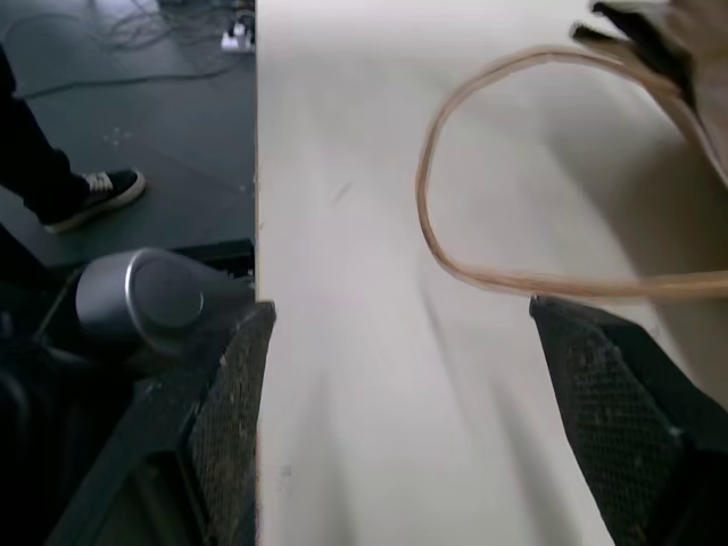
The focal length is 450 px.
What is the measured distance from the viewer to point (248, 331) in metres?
0.088

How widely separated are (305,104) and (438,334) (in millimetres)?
157

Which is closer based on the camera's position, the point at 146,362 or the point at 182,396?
the point at 182,396

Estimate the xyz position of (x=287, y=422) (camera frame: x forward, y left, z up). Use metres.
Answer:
(0.161, 0.025, -0.054)

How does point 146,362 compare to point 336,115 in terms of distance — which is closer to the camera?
point 336,115

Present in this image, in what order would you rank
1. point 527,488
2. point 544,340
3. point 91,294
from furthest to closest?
point 91,294
point 527,488
point 544,340

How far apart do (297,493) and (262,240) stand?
108mm

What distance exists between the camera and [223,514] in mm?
69

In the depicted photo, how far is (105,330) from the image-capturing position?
373 millimetres

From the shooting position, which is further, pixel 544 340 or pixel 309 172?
pixel 309 172

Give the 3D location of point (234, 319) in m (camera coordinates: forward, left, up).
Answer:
(0.085, 0.023, -0.009)

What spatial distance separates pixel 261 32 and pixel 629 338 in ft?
0.983

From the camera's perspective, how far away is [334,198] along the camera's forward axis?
0.720 feet

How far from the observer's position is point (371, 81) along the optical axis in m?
0.267

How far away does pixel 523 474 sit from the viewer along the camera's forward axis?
5.92 inches

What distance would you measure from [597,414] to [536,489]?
0.293ft

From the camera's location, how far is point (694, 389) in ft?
0.208

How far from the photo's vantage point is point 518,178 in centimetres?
22.3

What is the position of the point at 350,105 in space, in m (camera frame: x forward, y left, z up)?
(0.256, 0.004, 0.095)

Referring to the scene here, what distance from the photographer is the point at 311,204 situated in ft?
0.714

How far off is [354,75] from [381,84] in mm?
19

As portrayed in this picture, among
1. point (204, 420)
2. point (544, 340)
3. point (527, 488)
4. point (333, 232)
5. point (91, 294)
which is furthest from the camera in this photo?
point (91, 294)

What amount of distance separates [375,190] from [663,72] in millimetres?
126
